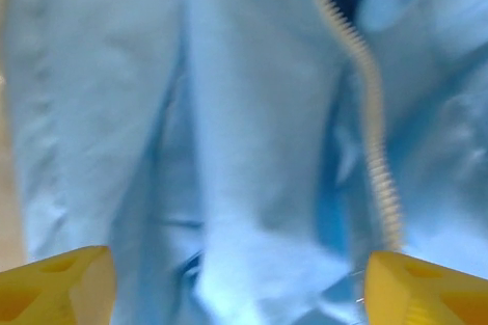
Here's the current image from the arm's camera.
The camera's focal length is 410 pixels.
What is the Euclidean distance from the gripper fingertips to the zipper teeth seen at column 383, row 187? 8.9 cm.
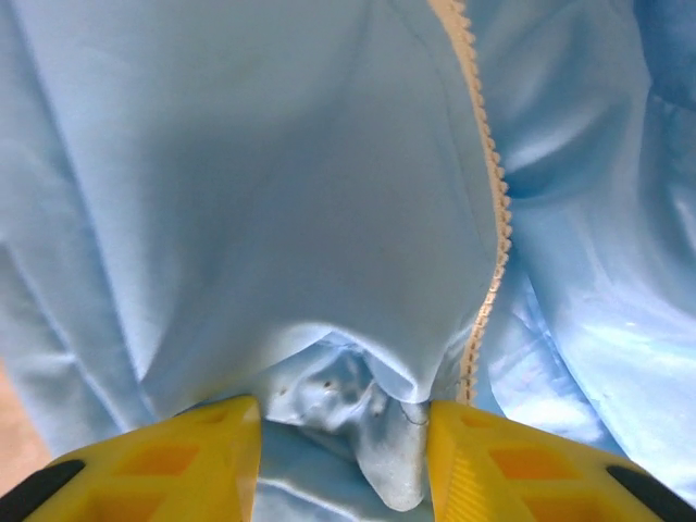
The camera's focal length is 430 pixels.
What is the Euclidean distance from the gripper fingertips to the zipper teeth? 8.5 cm.
